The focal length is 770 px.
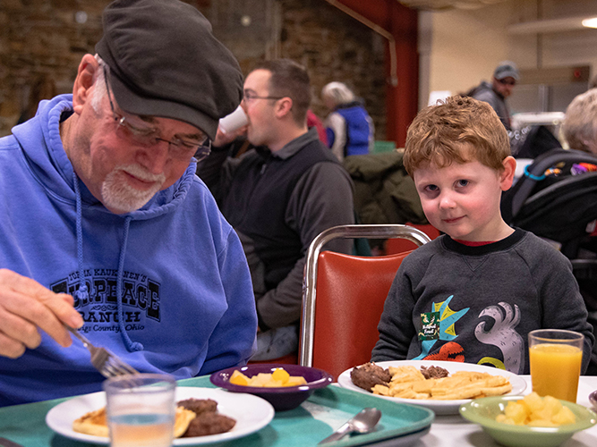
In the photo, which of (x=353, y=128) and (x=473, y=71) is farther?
(x=473, y=71)

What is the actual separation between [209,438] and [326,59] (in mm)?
10224

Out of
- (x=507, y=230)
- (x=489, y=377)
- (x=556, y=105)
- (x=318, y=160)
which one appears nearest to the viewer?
(x=489, y=377)

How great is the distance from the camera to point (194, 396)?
100 centimetres

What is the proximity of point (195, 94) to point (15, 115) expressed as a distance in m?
8.13

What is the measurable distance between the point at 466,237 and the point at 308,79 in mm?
1649

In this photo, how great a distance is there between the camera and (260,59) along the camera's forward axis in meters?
9.88

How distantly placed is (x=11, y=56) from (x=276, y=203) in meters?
6.77

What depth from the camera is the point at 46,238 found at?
45.1 inches

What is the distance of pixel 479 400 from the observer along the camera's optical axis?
961mm

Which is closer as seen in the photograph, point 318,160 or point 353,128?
point 318,160

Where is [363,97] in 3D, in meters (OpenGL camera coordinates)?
(0.96, 1.85, -11.29)

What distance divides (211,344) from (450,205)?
56 centimetres

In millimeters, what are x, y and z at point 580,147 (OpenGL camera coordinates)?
(1272, 342, -3495)

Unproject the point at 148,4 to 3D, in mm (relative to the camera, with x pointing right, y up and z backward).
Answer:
(-215, 313, -1091)

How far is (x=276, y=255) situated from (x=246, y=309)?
1.34 m

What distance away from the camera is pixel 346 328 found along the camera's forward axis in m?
1.72

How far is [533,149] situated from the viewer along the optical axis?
4.24m

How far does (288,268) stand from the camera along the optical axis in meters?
2.74

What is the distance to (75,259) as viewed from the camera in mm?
1174

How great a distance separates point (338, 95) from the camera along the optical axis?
757 cm

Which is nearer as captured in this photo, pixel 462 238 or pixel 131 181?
pixel 131 181

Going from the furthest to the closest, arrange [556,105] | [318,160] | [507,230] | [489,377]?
1. [556,105]
2. [318,160]
3. [507,230]
4. [489,377]
